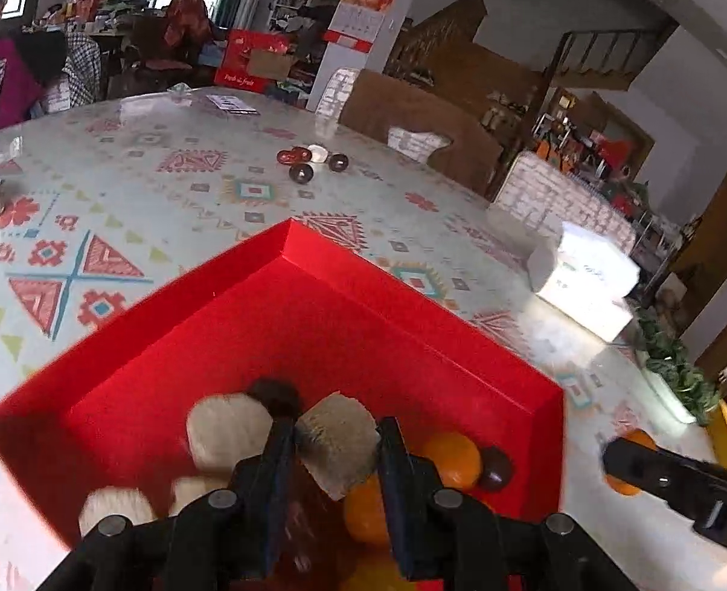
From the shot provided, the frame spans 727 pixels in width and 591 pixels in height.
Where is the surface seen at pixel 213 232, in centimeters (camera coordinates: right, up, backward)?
(-11.8, 5.2, -27.5)

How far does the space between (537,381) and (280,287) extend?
0.619 feet

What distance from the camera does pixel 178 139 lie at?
400 mm

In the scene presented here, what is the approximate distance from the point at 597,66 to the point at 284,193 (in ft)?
16.499

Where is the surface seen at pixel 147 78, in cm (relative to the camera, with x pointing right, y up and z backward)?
(-170.8, 184.4, -229.5)

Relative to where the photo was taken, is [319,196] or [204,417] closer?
[204,417]

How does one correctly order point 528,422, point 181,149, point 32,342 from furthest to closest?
point 181,149 > point 528,422 > point 32,342

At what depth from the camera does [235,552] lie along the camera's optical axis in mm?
56

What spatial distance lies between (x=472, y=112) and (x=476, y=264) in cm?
348.3

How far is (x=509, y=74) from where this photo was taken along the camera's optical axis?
339.3 centimetres

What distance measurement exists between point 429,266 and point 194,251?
216 millimetres

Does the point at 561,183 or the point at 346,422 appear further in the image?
the point at 561,183

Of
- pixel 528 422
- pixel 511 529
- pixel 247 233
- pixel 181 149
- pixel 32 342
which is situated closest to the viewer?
pixel 511 529

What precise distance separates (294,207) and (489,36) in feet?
16.171

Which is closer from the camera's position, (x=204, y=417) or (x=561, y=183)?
(x=204, y=417)

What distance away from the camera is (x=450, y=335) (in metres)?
0.246

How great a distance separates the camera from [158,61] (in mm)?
2409

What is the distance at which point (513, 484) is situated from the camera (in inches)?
7.56

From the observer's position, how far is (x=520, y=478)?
0.197 meters

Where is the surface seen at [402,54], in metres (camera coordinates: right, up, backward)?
(0.409, 2.309, -2.995)

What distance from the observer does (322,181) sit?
16.84 inches

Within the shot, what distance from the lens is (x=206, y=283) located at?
19.9cm

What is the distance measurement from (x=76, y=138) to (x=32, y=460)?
419mm
